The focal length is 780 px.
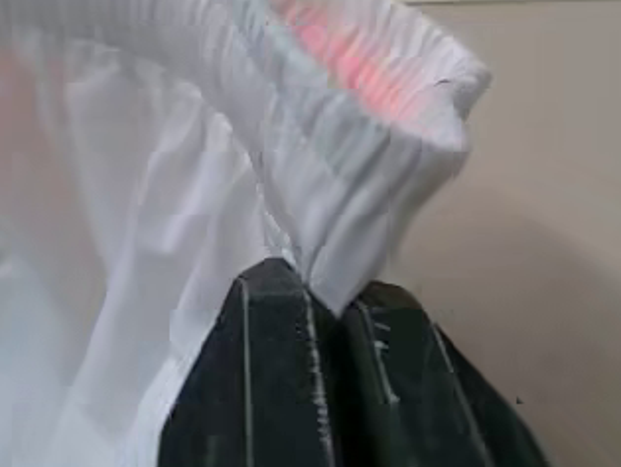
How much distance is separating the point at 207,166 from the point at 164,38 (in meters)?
0.02

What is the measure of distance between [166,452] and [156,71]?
0.232 ft

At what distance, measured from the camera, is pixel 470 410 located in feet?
0.21

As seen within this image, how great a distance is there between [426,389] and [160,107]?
73 mm

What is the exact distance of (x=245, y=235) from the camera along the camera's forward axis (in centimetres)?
11.3

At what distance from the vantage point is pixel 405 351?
0.07 m

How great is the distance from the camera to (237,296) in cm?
7.3

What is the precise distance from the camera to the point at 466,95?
0.300 feet

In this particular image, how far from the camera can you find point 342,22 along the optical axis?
10.4cm

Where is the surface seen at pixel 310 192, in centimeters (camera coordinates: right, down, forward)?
(0.0, -0.4, 8.0)

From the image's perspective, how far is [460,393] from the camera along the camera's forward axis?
66 mm

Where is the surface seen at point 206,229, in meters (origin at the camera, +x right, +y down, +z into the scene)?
(-0.016, -0.001, 0.121)

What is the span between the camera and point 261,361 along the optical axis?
0.218 feet

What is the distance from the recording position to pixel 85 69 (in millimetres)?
123

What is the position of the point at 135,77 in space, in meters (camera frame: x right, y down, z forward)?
(-0.028, -0.025, 0.121)
